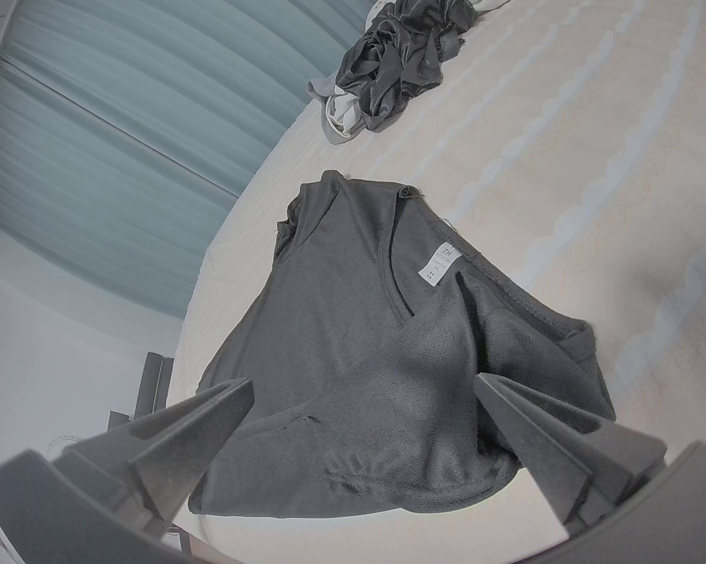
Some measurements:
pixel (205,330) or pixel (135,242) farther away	Pixel (135,242).
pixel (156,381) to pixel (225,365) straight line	2.114 metres.
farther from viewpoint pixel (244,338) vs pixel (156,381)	Pixel (156,381).
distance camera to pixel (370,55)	0.285 metres.
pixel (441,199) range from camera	0.194 metres.
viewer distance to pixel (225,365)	0.412 metres.
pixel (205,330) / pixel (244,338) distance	0.365 metres.
